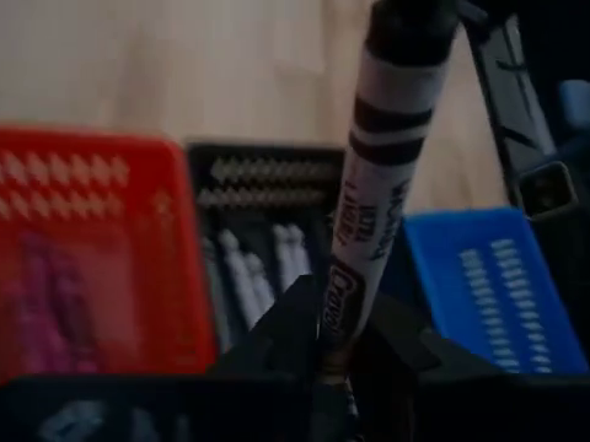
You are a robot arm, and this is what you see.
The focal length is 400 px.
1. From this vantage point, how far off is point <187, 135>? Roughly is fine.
The camera is separated from point <187, 135> by 230 mm.
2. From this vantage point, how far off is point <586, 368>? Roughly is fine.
The camera is separated from point <586, 368> by 231 mm.
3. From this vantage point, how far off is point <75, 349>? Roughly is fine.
The camera is separated from point <75, 349> by 159 mm.
